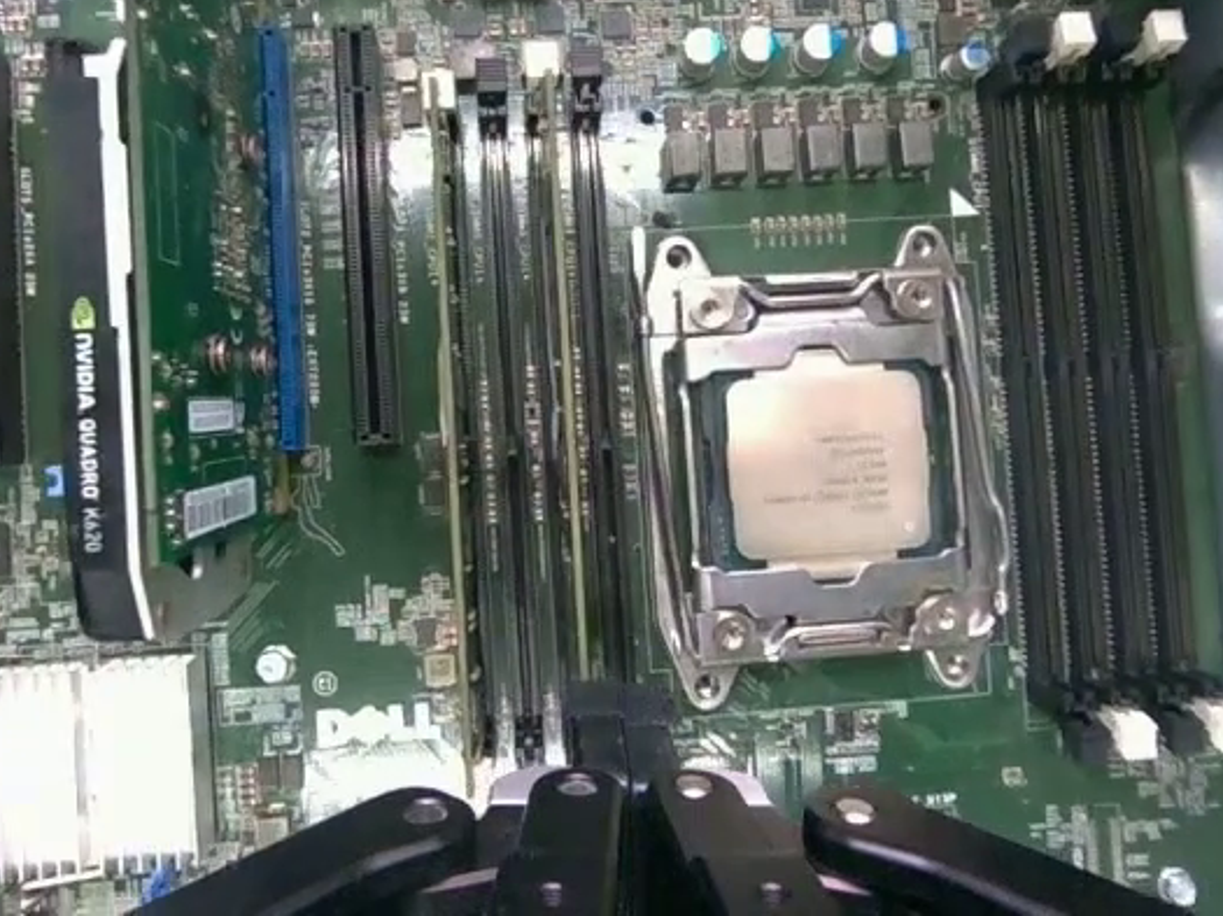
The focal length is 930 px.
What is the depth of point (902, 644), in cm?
20.0
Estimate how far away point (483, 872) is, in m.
0.103
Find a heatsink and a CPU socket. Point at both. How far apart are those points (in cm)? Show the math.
Heatsink: pixel (87, 751), depth ≈ 18.7 cm
CPU socket: pixel (828, 520), depth ≈ 19.8 cm
Gap in the image plane ≈ 16.1 cm
Depth gap = 19.8 − 18.7 = 1.1 cm
Distance = √(gap in the image plane² + depth gap²) = √(16.1² + 1.1²) = 16.1 cm
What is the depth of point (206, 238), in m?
0.154
